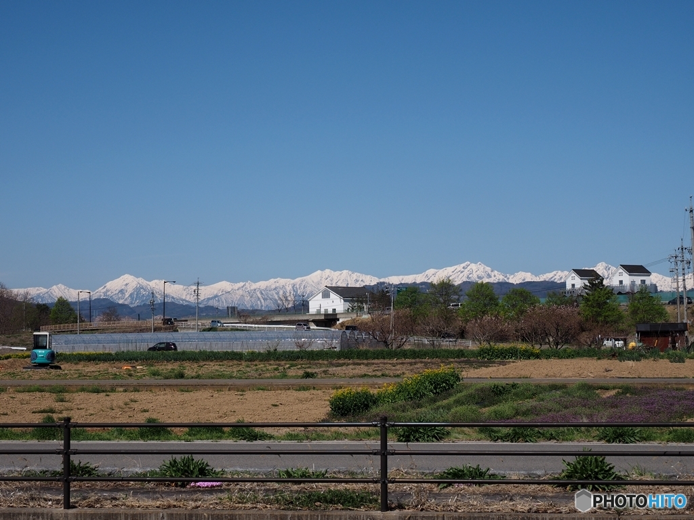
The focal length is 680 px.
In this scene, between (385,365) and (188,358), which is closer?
(385,365)

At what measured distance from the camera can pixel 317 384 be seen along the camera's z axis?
32.5m

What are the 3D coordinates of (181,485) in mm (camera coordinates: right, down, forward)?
(-2122, 2906, 8797)

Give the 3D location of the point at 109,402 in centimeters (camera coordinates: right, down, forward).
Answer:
(-944, 567, 2720)

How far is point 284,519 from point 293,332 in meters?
70.0

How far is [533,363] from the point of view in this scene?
42250mm

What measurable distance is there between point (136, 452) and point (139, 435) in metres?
8.08

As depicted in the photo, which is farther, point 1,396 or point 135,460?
point 1,396

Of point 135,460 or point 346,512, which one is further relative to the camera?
point 135,460

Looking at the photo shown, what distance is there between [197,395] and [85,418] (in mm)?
7411

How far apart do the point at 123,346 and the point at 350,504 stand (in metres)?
74.5

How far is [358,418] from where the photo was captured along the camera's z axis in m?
21.3

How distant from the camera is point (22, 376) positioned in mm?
43125

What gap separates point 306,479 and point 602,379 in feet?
92.0

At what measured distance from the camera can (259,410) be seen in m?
23.7

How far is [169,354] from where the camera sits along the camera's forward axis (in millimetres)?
60406

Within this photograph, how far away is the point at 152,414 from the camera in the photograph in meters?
23.5

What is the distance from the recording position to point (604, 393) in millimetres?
25703

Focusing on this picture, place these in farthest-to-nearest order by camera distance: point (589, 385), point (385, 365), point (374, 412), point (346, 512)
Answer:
1. point (385, 365)
2. point (589, 385)
3. point (374, 412)
4. point (346, 512)

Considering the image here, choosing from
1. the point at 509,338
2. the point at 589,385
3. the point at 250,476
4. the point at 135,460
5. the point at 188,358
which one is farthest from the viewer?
the point at 509,338

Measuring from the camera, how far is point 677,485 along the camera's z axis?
7.55 metres

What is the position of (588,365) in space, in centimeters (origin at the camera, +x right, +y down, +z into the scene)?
(1416, 622, 4009)

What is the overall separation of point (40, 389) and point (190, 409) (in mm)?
12151
